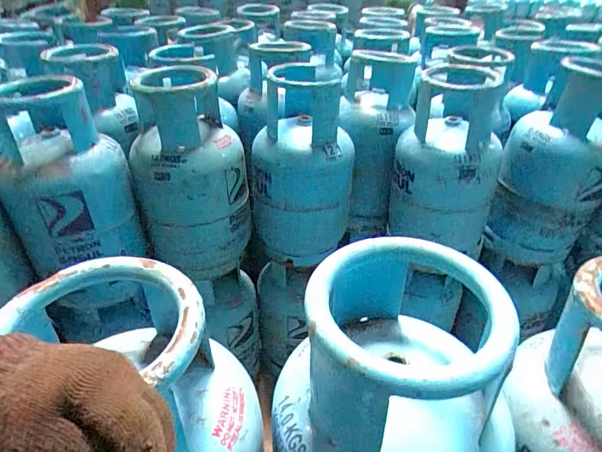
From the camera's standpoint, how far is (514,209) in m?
1.320

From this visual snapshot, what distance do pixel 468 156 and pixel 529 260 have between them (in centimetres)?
49.8

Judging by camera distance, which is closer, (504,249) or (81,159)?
(81,159)

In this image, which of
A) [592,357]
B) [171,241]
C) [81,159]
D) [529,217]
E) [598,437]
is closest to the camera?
[598,437]

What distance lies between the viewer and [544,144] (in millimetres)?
1280

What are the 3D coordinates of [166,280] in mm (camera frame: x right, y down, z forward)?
(-147, 59, 470)

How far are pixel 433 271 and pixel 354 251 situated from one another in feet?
0.341

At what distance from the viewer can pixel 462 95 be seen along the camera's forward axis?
1.227 meters

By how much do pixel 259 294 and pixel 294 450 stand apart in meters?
1.045

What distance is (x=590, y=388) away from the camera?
527 millimetres

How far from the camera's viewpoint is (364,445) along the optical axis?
0.432 m

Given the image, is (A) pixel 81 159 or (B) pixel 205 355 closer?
(B) pixel 205 355

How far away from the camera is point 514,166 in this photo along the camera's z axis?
50.85 inches

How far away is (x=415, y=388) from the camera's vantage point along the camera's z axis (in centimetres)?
36.3

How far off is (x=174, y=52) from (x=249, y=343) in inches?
39.32

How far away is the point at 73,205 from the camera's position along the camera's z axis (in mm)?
997

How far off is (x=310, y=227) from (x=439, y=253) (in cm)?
89.1

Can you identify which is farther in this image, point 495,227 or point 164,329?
point 495,227

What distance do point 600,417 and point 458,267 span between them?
23.9cm

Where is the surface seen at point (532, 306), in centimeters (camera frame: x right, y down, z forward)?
(80.4, 28.0, 149.6)

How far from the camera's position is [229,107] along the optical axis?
1.417m

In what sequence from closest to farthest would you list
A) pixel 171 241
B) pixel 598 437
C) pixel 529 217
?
pixel 598 437 < pixel 171 241 < pixel 529 217

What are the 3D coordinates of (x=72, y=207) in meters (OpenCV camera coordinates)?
(-0.530, -0.044, 0.997)
